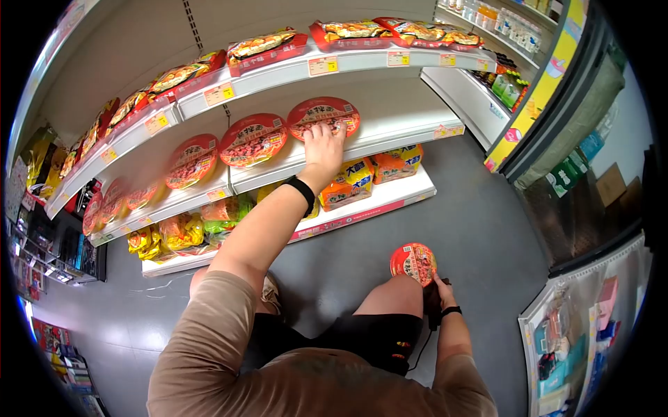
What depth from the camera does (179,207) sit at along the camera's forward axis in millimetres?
495

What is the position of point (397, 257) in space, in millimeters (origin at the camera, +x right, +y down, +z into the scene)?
(257, 230, 794)

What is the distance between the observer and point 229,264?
0.26 metres

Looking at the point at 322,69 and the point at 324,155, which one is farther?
the point at 324,155

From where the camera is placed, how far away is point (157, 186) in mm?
454

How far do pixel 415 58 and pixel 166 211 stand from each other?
2.443ft

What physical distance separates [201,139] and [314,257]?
64.5 centimetres

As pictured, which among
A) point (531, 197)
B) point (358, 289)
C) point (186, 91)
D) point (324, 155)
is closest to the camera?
point (186, 91)

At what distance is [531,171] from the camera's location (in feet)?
3.06

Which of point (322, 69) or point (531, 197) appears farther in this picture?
point (531, 197)

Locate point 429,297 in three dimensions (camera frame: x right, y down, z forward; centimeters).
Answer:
(36.2, 36.7, 67.8)

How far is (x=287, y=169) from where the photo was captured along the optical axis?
54.1 centimetres

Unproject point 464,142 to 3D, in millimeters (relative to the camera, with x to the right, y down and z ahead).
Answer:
(910, -383, 1227)

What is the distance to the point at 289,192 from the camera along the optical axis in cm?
36.4

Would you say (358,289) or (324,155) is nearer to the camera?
(324,155)

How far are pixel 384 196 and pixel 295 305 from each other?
1.964 ft

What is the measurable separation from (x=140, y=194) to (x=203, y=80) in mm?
417

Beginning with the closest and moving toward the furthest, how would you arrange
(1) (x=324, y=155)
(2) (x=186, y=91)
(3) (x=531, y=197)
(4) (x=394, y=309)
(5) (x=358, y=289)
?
(2) (x=186, y=91) → (1) (x=324, y=155) → (4) (x=394, y=309) → (5) (x=358, y=289) → (3) (x=531, y=197)

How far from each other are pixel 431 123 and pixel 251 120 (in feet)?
1.76

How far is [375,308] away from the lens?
0.54m

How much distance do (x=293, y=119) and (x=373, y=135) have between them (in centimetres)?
22.6

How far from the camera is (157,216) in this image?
0.48m

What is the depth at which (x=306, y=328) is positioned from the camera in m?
0.73
